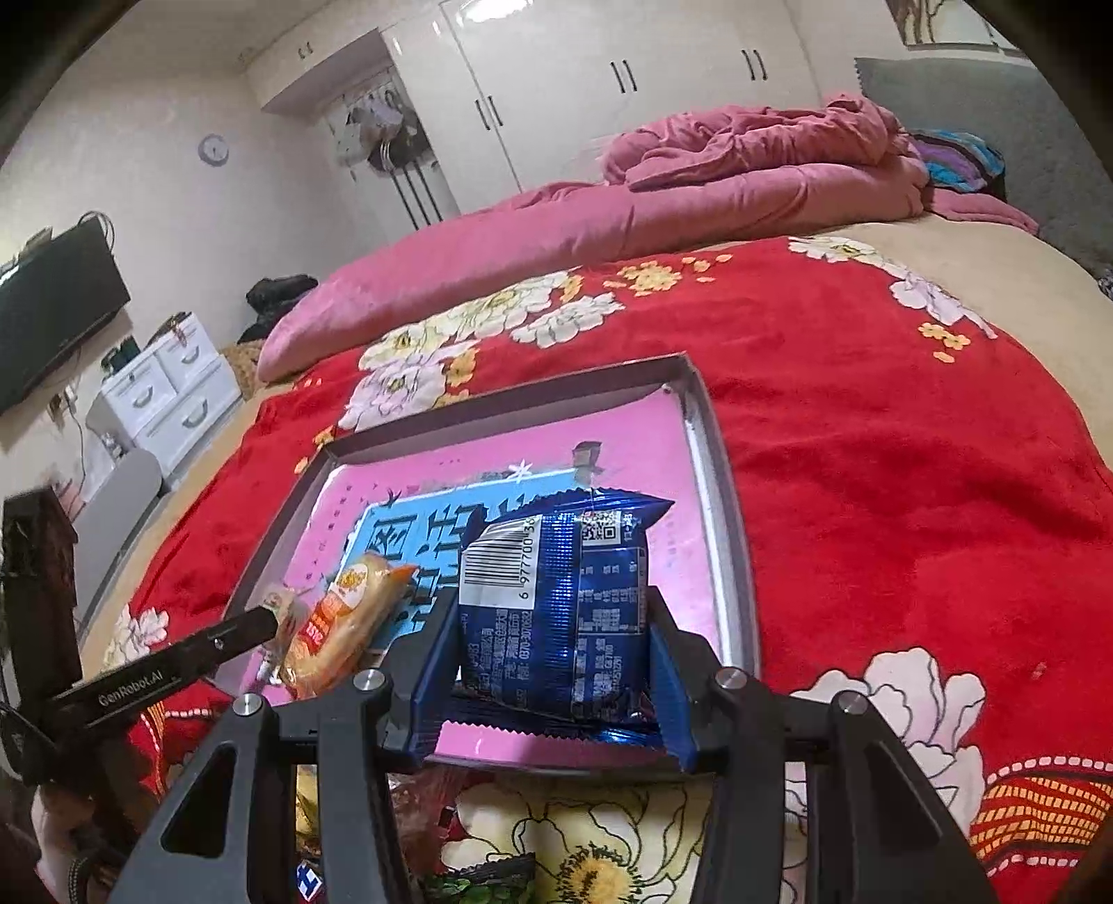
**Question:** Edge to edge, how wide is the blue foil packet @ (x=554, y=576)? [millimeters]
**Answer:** roughly 47 mm

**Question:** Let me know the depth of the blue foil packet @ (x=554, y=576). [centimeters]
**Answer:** roughly 10.1 cm

